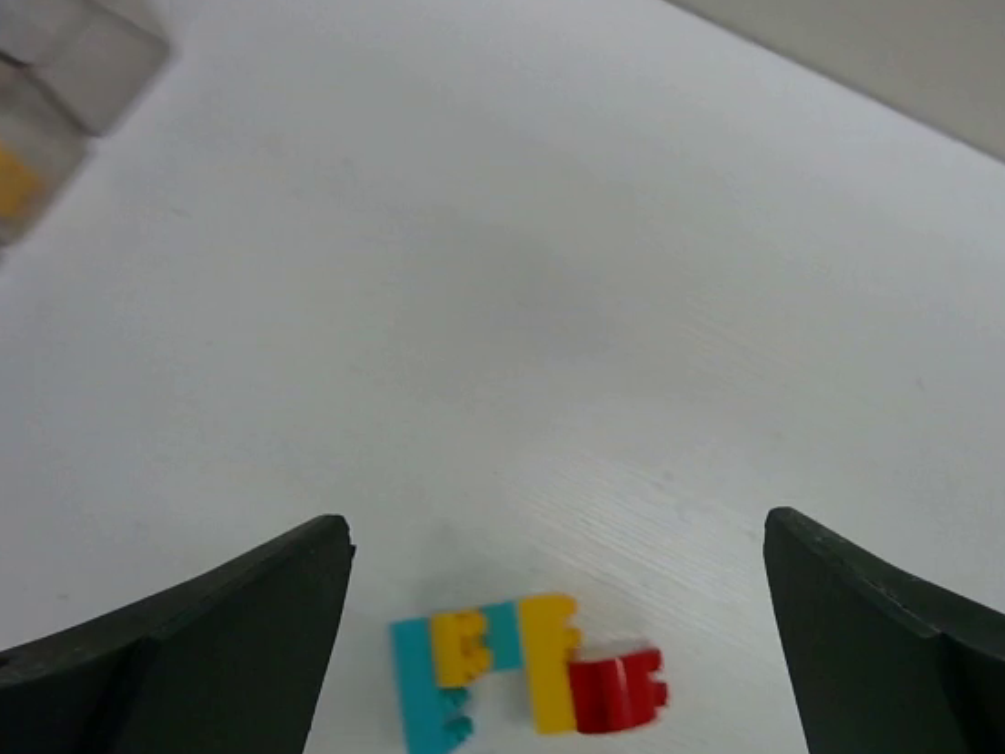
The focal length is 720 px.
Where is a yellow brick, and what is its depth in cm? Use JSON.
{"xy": [550, 638], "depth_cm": 33.9}
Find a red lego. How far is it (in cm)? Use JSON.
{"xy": [619, 696], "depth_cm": 32.1}
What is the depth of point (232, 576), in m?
0.107
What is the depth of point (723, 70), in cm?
45.9
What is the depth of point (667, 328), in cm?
41.8
